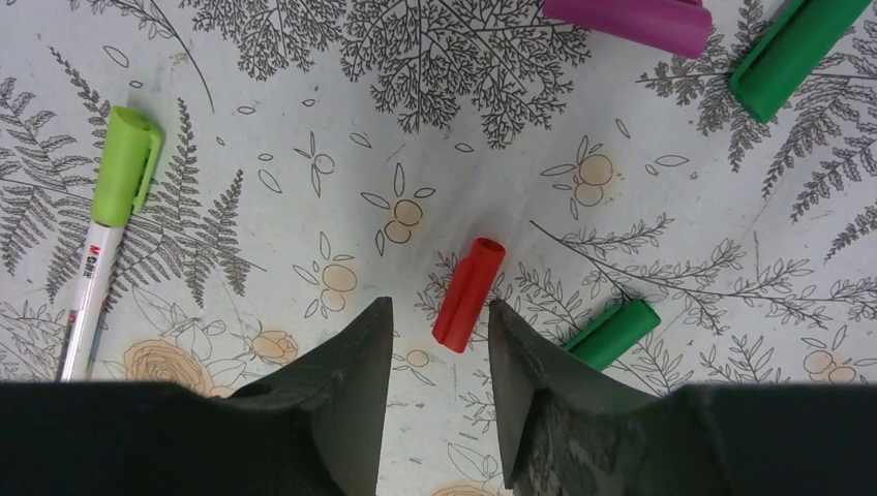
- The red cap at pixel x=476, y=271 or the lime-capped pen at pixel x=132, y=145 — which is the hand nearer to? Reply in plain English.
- Out of the red cap at pixel x=476, y=271 and the lime-capped pen at pixel x=132, y=145, the TCP is closer to the red cap.
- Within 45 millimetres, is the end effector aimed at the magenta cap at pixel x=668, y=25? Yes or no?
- no
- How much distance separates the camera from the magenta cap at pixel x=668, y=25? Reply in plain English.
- The depth of the magenta cap at pixel x=668, y=25 is 113 millimetres.
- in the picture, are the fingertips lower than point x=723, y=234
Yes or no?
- Yes.
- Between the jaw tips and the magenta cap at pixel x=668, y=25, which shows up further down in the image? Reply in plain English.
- The jaw tips are further down in the image.
